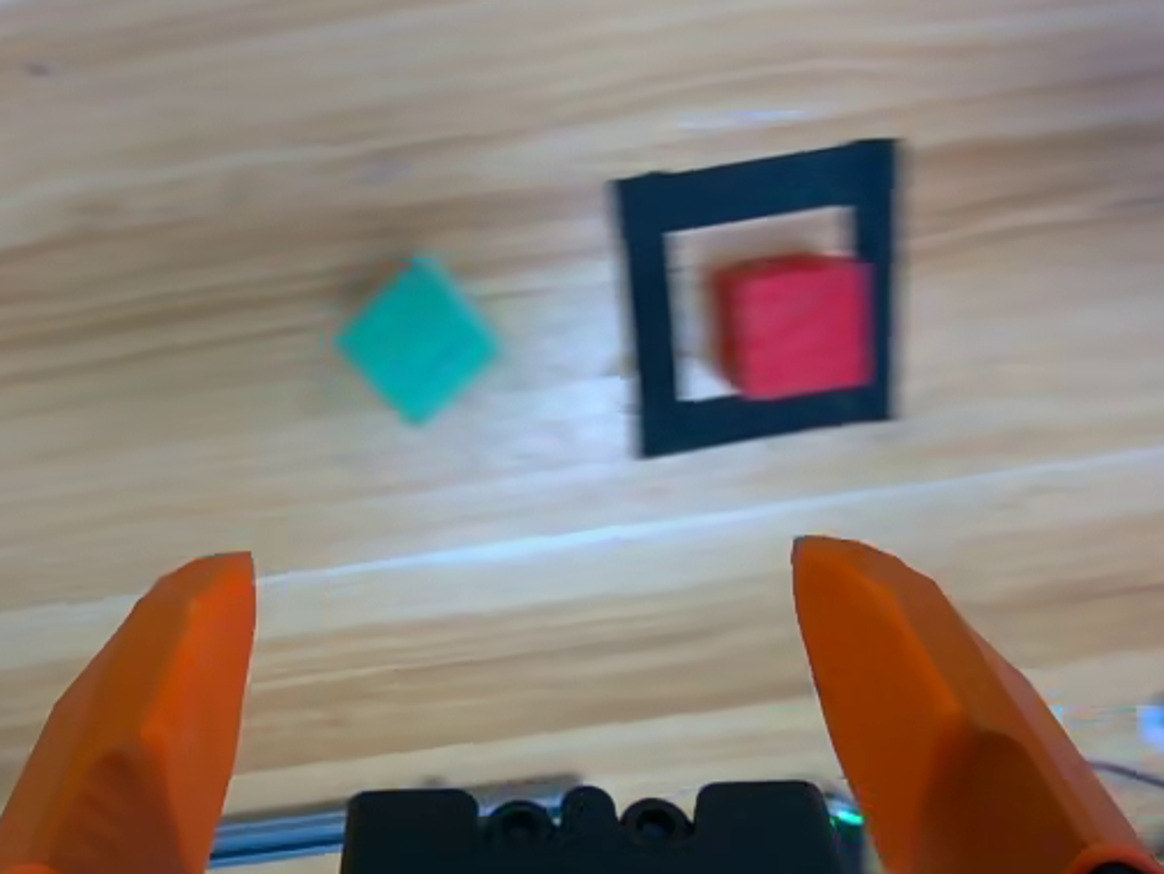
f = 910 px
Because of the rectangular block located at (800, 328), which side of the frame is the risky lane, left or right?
right

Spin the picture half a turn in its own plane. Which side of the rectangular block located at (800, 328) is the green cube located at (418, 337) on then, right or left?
right

